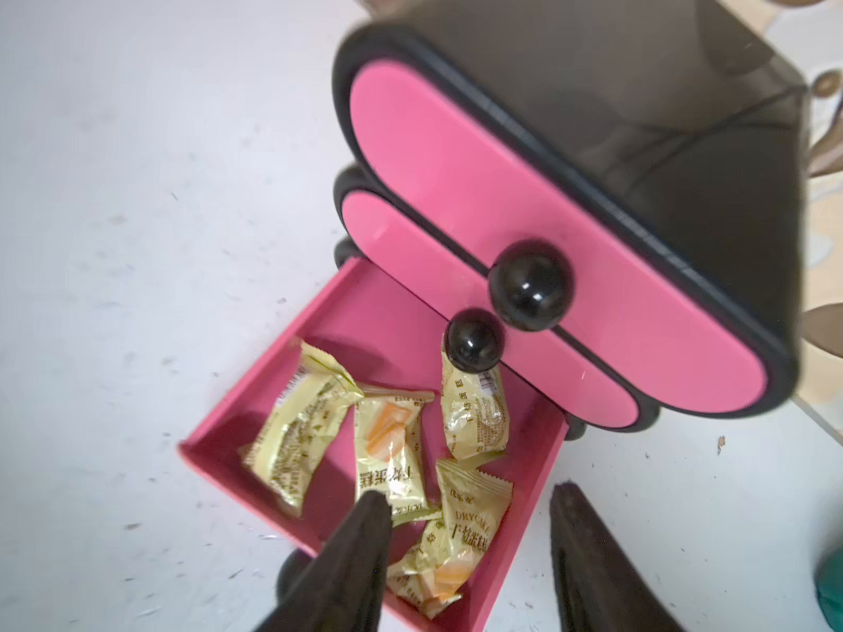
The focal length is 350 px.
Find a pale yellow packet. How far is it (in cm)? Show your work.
Position in the image: (300, 428)
Opposite edges: (270, 414), (329, 444)
Span in pixels = √((329 - 270)² + (444 - 414)²) = 66 px
True span ≈ 3.7 cm
Depth = focal length × true span / span in pixels = 350 × 3.7 / 66 = 19.6 cm
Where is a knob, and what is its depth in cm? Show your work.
Position in the image: (532, 275)
Opposite edges: (490, 294), (572, 278)
Span in pixels = √((572 - 490)² + (294 - 278)²) = 84 px
True span ≈ 2.8 cm
Depth = focal length × true span / span in pixels = 350 × 2.8 / 84 = 11.7 cm
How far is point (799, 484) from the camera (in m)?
0.352
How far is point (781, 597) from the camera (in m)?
0.296
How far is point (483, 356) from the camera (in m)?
0.170
